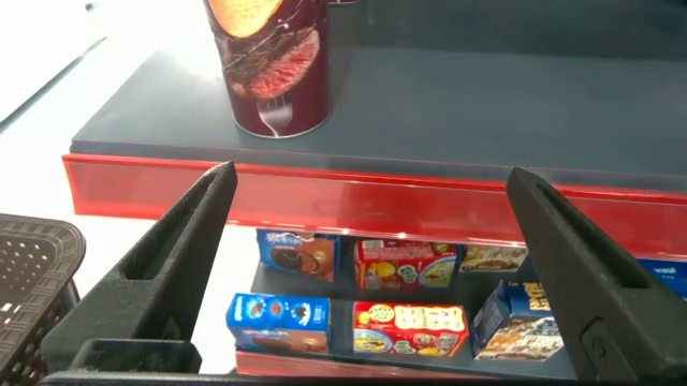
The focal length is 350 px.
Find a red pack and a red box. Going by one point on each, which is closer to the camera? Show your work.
Red pack: at (397, 263), depth ≈ 56.3 cm
Red box: at (402, 328), depth ≈ 48.1 cm
Compare the depths: 48.1 < 56.3
Answer: red box
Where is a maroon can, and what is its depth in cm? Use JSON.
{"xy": [271, 32], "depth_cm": 17.9}
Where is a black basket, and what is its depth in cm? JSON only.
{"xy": [41, 242], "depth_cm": 25.2}
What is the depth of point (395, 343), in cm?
50.4
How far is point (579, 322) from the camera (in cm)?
8.6
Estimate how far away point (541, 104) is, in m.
0.25
